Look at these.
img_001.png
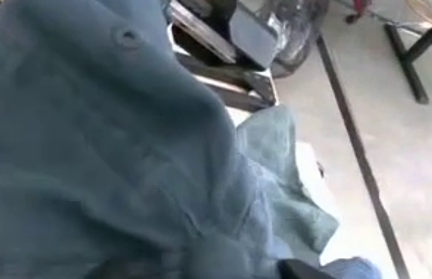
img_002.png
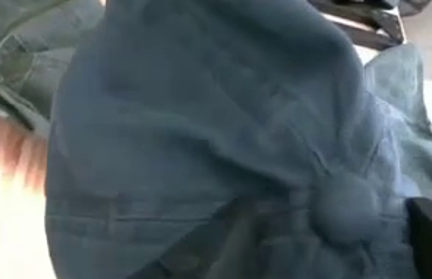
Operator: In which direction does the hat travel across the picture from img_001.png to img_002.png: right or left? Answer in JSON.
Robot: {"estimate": "right"}
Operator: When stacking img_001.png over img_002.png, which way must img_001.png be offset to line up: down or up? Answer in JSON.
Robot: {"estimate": "up"}
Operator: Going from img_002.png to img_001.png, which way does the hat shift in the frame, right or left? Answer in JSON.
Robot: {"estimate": "left"}
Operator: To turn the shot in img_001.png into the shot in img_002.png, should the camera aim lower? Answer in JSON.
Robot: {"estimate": "yes"}
